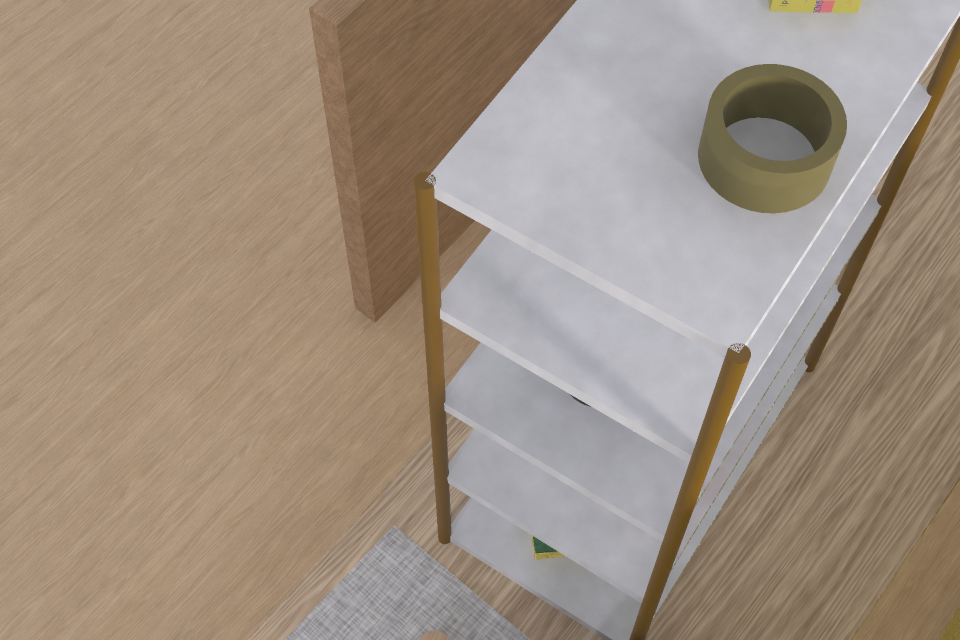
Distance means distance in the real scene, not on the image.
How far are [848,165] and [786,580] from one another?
2.398ft

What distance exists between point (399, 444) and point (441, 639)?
3.873ft

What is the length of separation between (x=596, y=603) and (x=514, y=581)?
9.9 centimetres

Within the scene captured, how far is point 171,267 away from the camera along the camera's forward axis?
2.844 m

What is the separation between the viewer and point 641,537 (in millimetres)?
1394

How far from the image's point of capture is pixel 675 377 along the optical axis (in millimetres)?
1089

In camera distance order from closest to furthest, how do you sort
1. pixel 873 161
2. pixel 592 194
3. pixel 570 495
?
pixel 592 194, pixel 873 161, pixel 570 495

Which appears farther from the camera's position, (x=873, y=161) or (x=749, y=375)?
(x=873, y=161)

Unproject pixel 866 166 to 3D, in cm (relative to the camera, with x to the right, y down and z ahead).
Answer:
(34.5, -13.7, 119.6)

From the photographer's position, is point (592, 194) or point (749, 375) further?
point (749, 375)

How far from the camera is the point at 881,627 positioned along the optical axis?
8.065 ft

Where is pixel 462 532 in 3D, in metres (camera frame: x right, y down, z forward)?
(-0.021, 0.251, 1.583)

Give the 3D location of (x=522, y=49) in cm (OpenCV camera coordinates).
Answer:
(8.2, -52.4, 259.4)

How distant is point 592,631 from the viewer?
1.539 metres

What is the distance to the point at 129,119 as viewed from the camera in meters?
3.042

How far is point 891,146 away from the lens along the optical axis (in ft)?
3.960

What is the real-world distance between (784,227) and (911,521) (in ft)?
2.578

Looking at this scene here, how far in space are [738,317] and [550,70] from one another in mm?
250

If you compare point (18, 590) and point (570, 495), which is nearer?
point (570, 495)

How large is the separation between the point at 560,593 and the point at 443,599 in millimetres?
136

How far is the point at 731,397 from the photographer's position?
3.083 ft

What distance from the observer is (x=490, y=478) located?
1.426m

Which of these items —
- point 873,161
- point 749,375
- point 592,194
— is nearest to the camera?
point 592,194
